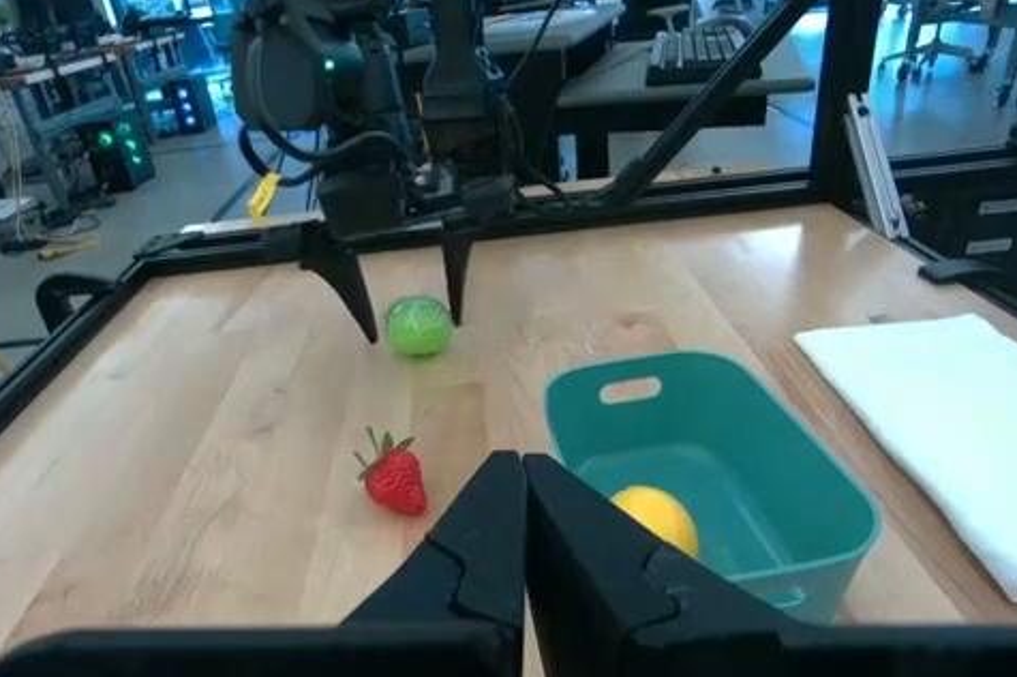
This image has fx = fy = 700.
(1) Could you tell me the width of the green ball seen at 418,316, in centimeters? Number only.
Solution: 4.9
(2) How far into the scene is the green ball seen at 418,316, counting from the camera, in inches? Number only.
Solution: 19.9
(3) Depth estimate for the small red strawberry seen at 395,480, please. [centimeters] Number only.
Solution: 36.7
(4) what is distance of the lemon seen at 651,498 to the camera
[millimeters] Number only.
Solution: 301
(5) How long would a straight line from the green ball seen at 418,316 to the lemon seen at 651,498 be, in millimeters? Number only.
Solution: 253
